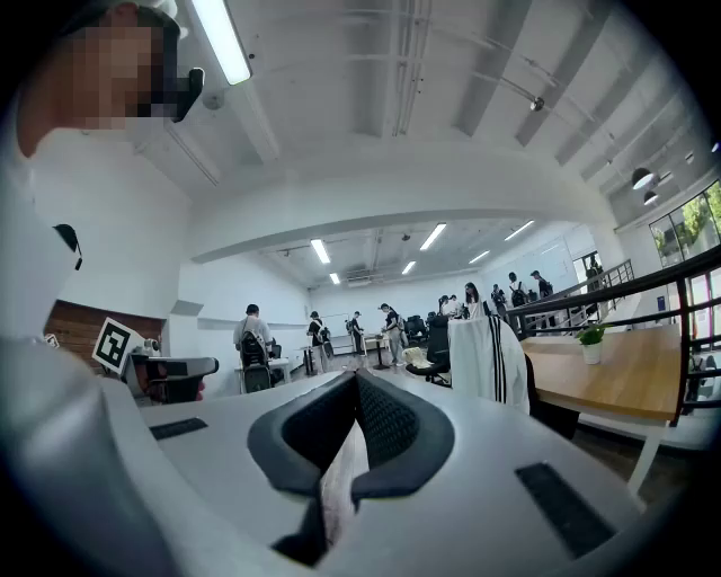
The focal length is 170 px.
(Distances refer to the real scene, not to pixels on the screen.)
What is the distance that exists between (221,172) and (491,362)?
329.4 cm

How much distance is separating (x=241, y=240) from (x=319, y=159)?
1.318 meters

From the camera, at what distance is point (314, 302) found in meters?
5.646

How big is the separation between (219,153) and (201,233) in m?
1.062

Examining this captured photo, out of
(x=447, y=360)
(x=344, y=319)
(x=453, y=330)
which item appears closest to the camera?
(x=453, y=330)

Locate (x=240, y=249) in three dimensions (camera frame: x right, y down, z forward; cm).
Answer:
(-131.6, -40.8, 169.8)

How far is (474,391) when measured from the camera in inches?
22.17

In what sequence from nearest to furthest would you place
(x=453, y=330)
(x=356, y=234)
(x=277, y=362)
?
(x=453, y=330) < (x=277, y=362) < (x=356, y=234)

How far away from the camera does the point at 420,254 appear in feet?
18.689

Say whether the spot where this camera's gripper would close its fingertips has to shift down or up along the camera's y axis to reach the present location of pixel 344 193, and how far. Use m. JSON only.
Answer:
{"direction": "up", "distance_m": 1.024}

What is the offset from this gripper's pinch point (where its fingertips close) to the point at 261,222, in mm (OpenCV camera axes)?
(-993, -719, 1503)

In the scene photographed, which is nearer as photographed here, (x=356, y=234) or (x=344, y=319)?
(x=356, y=234)

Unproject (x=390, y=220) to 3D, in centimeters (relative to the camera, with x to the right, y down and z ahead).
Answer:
(35.2, -68.4, 170.4)

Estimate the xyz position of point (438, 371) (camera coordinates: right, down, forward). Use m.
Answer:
(1.050, 1.098, 1.927)

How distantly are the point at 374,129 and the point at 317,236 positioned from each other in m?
1.661

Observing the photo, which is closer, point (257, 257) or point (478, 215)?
point (478, 215)

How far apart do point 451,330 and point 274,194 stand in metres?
2.083

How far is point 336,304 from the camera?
562.9 cm

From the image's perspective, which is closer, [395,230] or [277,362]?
[277,362]

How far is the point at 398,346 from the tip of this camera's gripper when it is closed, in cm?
421.5

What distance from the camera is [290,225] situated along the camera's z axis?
1.591m

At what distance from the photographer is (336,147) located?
1.814m

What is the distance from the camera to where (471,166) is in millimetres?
1759

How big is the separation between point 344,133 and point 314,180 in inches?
34.99

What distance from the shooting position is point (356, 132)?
181.3cm

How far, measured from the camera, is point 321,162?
5.780 feet

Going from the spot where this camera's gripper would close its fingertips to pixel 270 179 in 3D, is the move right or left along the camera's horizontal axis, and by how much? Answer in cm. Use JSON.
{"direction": "left", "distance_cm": 102.0}
